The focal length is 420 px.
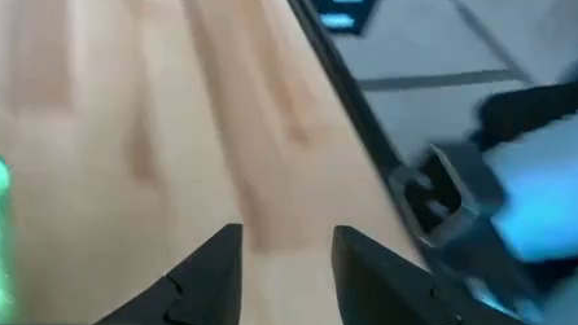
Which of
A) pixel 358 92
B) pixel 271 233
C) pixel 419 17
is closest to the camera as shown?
pixel 271 233

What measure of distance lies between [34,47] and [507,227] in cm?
31.4

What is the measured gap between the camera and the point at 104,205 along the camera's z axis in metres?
0.219

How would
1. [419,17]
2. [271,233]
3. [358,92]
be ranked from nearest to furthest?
[271,233] → [358,92] → [419,17]

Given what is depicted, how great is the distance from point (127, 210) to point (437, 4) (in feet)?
7.185

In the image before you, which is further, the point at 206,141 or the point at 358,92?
the point at 358,92

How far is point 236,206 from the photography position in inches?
9.36

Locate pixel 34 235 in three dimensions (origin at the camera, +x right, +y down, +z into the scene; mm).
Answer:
(-128, 37, 200)

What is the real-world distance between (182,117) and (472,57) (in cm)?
185.4

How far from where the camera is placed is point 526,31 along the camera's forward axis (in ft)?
6.898

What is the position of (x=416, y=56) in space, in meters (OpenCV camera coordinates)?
(0.522, -0.438, 1.785)

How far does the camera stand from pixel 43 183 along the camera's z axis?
0.717 ft

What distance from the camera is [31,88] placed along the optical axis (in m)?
0.256

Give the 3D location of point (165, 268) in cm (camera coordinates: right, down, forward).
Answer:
(-6.3, 5.4, 20.6)

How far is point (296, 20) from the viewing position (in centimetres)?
36.3

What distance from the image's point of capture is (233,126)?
274 millimetres

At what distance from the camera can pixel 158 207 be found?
226 millimetres

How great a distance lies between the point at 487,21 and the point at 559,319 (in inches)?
85.01

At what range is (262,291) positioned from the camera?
0.211 m

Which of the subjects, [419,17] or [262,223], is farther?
[419,17]

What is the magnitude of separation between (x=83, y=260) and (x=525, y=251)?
229 mm

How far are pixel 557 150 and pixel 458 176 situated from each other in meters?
0.083

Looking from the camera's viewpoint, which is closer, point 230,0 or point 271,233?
point 271,233
